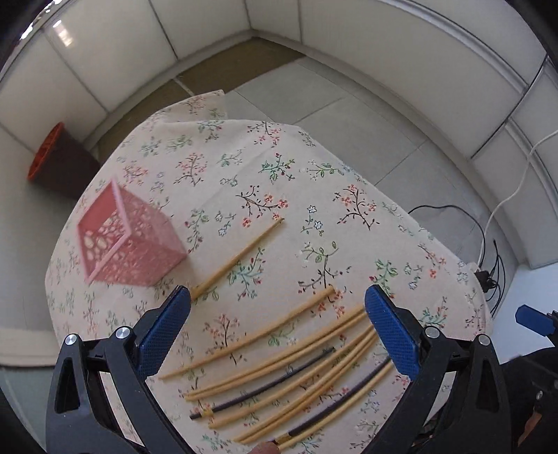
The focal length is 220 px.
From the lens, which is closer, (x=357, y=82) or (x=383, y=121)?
(x=383, y=121)

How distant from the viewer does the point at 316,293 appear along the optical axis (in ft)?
0.676

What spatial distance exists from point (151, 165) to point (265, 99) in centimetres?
52.1

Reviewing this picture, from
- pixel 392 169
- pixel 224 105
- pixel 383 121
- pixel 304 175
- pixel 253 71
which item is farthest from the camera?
pixel 253 71

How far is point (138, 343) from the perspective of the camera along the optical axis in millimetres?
63

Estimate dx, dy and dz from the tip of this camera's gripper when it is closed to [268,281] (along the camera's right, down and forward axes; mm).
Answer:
(-11, 19, 85)

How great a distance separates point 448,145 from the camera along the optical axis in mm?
464

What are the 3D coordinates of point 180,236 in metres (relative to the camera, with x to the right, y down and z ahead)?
(-0.119, 0.009, 0.240)

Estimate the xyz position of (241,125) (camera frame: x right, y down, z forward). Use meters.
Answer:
(-0.054, -0.146, 0.279)

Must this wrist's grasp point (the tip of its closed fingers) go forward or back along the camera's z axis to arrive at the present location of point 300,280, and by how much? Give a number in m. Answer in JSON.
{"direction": "forward", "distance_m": 0.081}

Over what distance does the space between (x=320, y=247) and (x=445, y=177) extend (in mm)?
563

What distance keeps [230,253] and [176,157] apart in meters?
0.170

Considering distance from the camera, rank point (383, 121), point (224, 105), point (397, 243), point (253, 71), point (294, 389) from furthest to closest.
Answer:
point (253, 71)
point (383, 121)
point (224, 105)
point (397, 243)
point (294, 389)

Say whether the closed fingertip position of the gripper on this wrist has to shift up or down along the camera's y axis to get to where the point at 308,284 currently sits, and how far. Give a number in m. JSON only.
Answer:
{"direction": "down", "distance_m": 0.021}

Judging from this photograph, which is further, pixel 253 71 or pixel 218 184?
pixel 253 71

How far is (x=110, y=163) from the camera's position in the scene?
279mm

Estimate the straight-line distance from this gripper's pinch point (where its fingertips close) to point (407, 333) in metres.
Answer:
0.081

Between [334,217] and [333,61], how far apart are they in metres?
0.755

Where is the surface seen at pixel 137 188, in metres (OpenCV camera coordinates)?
(-0.209, -0.060, 0.266)

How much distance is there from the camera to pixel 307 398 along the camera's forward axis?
0.561 feet

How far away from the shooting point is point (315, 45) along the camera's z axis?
0.586m

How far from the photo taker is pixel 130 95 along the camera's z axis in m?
0.674

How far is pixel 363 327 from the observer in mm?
190

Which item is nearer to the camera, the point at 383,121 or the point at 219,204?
the point at 219,204

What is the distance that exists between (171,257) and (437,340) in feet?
0.765

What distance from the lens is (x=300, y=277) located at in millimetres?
213

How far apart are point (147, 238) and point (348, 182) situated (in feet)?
0.721
